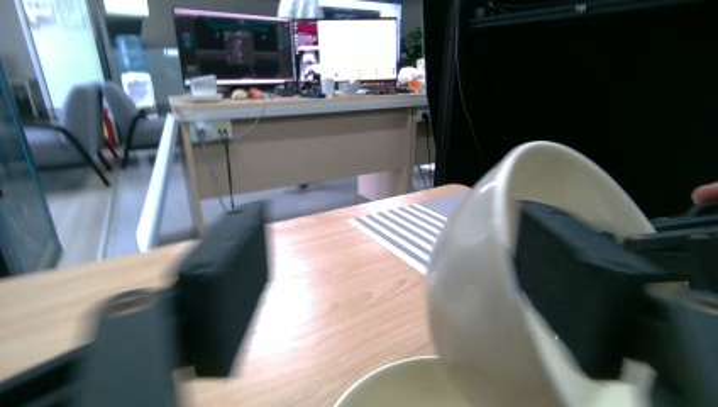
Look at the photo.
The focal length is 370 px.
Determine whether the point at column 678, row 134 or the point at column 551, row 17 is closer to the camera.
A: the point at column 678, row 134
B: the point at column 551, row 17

A

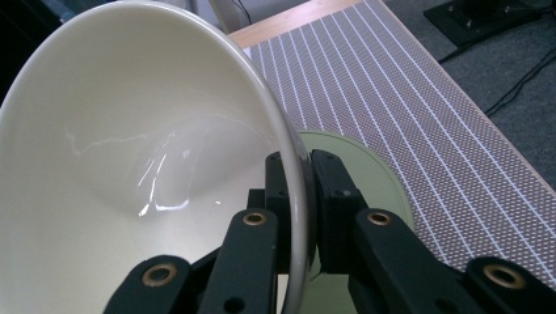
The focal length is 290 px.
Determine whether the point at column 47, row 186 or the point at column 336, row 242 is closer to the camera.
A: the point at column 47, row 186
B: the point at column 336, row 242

B

